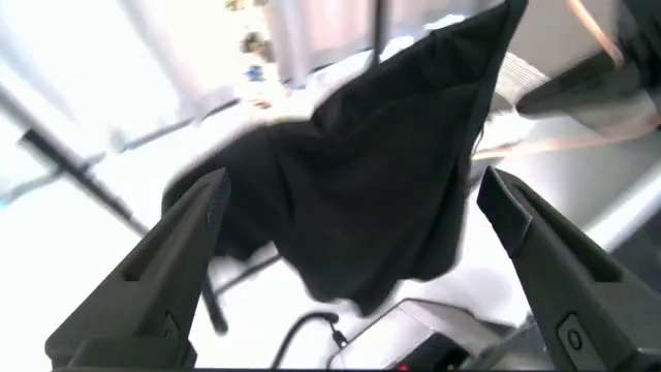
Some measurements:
[request] How far off is pixel (489, 265) from whoever took this picture?
A: 6.3ft
B: 3.7ft
C: 2.2ft
[reply] B: 3.7ft
[request] how far away is pixel (316, 62) from the camera in this shot
A: 5.5ft
B: 2.7ft
C: 1.3ft
[reply] A: 5.5ft
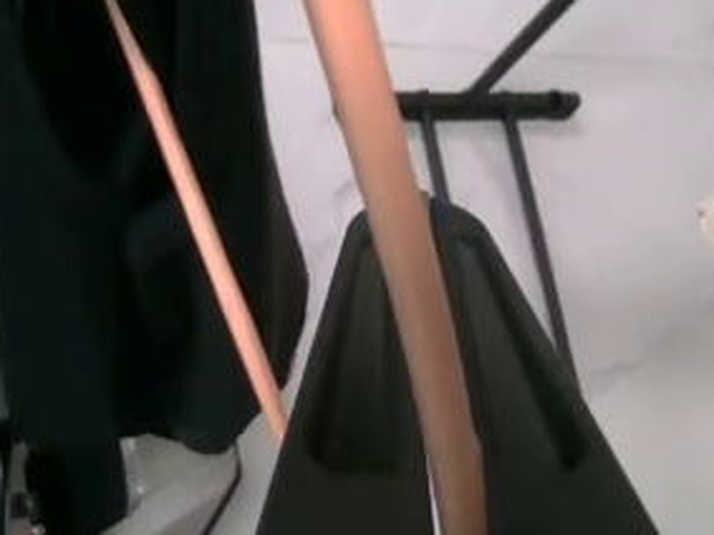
[request] How far off is pixel (581, 155) from whoever took this picture?
A: 6.6ft
B: 10.1ft
C: 2.8ft
D: 4.3ft
[reply] D: 4.3ft
[request] how far away is pixel (493, 162) from the camera in this shot
A: 2.9ft
B: 4.1ft
C: 2.0ft
[reply] B: 4.1ft
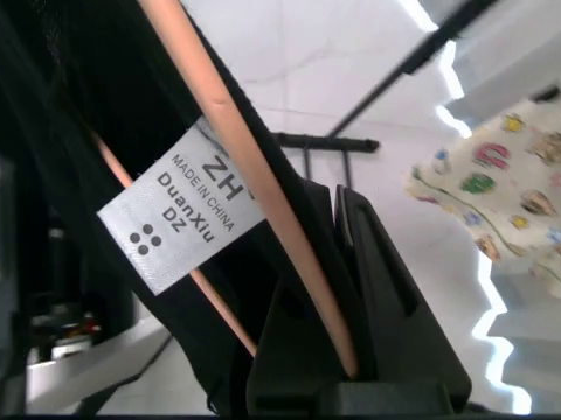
[request] How far off is pixel (316, 44) from whoever took this picture?
A: 8.7ft
B: 2.2ft
C: 17.2ft
D: 4.4ft
[reply] D: 4.4ft
[request] how far away is pixel (7, 379) from the camera in this shot
A: 1.5ft
B: 0.7ft
C: 1.0ft
D: 0.5ft
[reply] C: 1.0ft
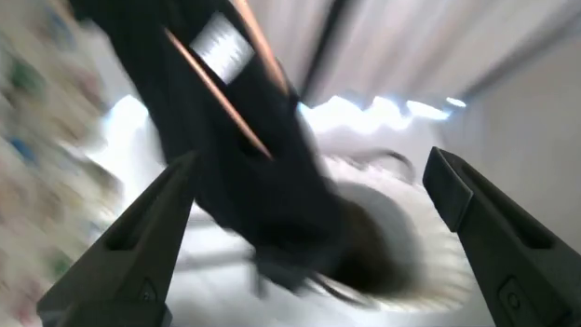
[request] How far off is pixel (304, 305) from whoever took this picture?
A: 2.1ft
B: 3.4ft
[reply] B: 3.4ft
[request] how far away is pixel (513, 172) from the camera in this shot
A: 5.6ft
B: 8.2ft
C: 3.8ft
D: 12.2ft
[reply] C: 3.8ft
